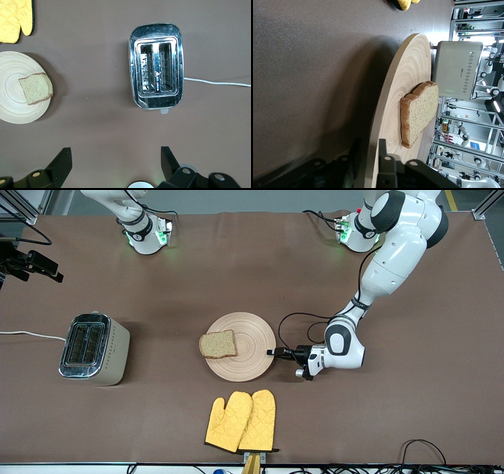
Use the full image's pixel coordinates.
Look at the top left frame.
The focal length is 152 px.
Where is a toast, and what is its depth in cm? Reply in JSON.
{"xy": [35, 88], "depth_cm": 60.7}
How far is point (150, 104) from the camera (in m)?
0.461
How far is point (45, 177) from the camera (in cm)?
10.1
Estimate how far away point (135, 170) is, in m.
0.704
